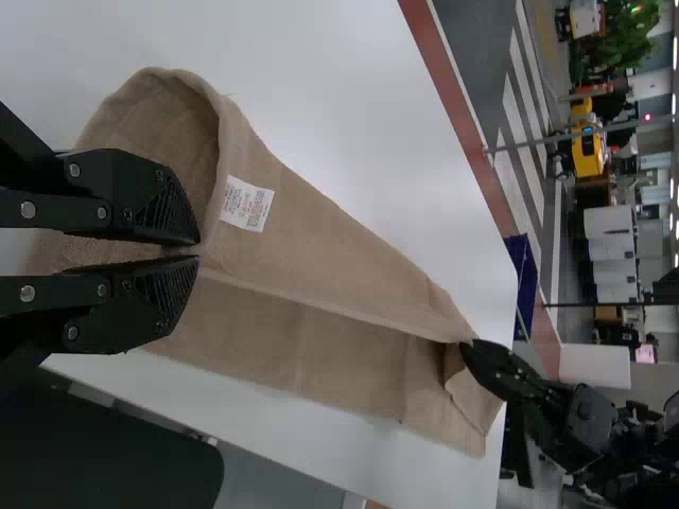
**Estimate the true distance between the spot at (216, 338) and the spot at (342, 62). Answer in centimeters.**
The distance separating the spot at (216, 338) and the spot at (342, 62) is roughly 33.3 cm.

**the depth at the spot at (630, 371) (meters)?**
From the viewpoint of this photo, the spot at (630, 371) is 6.244 m away.

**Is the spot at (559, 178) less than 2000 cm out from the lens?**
yes

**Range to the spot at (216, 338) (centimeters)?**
From the viewpoint of this photo, the spot at (216, 338) is 29.8 cm away.

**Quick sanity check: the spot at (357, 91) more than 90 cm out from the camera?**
no

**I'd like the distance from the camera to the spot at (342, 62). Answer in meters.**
The z-distance from the camera to the spot at (342, 62) is 0.464 m.

